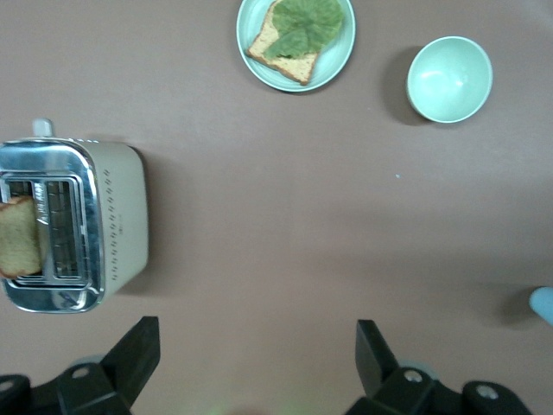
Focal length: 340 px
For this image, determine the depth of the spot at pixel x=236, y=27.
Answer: It's 58.3 centimeters away.
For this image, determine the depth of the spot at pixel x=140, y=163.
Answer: It's 60.0 centimeters away.
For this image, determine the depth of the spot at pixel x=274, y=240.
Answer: It's 64.2 centimeters away.
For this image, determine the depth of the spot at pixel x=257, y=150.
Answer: It's 61.6 centimeters away.
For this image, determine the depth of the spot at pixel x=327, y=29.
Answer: It's 55.4 centimeters away.
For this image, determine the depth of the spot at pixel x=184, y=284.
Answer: It's 65.9 centimeters away.
